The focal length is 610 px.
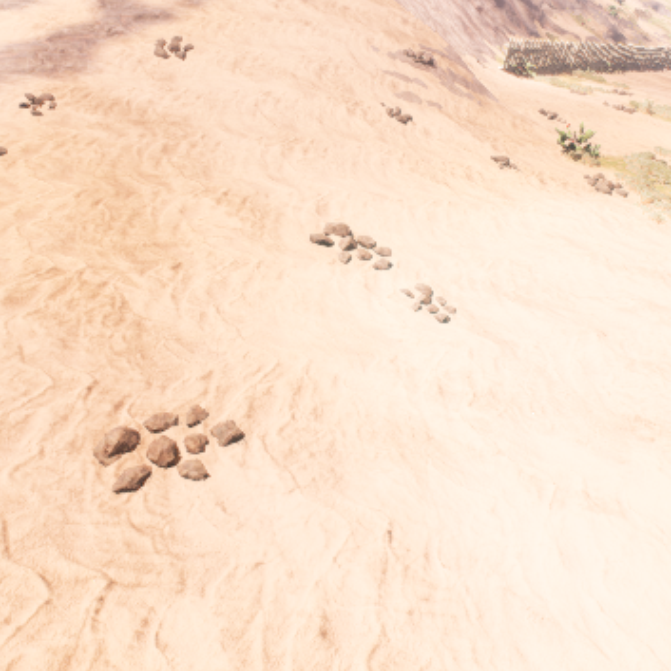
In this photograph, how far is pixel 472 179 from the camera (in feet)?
28.0

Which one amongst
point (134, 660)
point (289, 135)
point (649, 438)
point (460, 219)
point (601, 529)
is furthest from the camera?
point (289, 135)

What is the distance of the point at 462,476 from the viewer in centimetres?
380

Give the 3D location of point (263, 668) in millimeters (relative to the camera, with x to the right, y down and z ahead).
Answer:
(-287, 1358, 2704)

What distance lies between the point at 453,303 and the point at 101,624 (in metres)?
3.82

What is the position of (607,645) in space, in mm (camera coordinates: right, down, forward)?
(1334, 1487, 3063)

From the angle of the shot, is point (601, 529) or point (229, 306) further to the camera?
point (229, 306)

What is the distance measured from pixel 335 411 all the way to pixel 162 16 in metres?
8.97

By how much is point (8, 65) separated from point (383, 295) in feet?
20.9

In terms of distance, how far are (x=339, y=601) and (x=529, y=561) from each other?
1097 mm

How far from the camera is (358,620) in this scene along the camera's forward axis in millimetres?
2946

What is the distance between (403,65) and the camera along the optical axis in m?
11.0

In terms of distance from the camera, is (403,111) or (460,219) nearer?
(460,219)

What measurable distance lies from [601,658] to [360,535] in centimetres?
127

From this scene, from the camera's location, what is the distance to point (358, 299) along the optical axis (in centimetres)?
522

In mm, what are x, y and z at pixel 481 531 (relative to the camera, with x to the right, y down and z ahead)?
(828, 1069, 3480)

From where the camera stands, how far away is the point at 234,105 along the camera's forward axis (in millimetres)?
8166

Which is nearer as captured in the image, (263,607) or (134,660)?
(134,660)

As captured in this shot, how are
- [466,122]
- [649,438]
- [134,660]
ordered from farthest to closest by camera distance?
[466,122] > [649,438] > [134,660]

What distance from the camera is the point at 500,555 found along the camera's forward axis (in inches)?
132

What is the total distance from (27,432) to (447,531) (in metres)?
2.37

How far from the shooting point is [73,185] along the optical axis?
594 cm

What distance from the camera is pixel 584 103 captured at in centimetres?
1567
